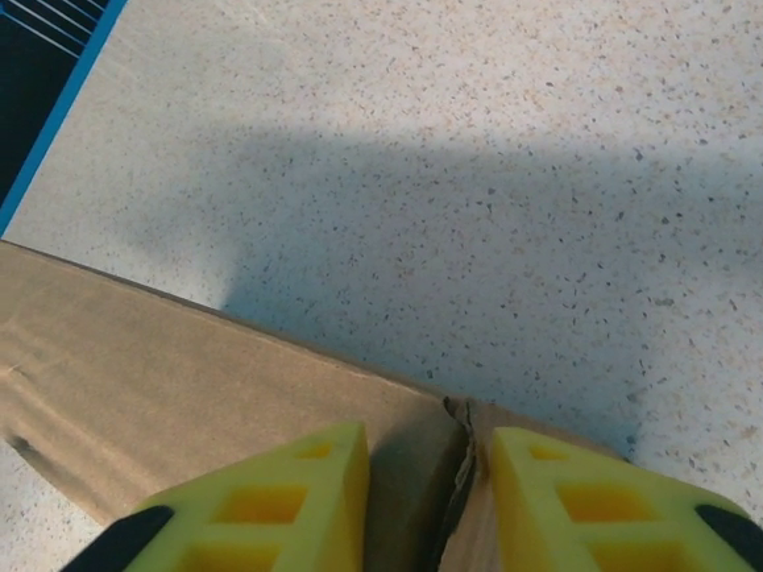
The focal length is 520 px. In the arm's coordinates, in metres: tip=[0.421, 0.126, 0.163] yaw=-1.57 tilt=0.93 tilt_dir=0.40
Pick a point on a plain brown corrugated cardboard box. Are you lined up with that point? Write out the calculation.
Plain brown corrugated cardboard box: pixel (139, 390)
Going straight down, the gripper lands at: (431, 452)
Offset right in the picture: about -0.091 m
Offset up in the picture: about 0.017 m
Picture right, in the arm's axes = (cos(yaw), sin(yaw)) = (cos(-1.57), sin(-1.57)) = (0.001, -1.000)
Picture up, in the arm's axes = (-sin(yaw), cos(yaw)) = (1.000, 0.001)
Move = offset right * picture right + offset up * picture up = -0.091 * (0.001, -1.000) + 0.017 * (1.000, 0.001) = (0.017, 0.091) m
New position = tip + move = (0.421, 0.126) + (0.017, 0.091) = (0.438, 0.217) m
Length of the move = sqrt(0.017^2 + 0.091^2) = 0.093 m
Lined up (within 0.02 m)? 0.093 >= 0.02, so no
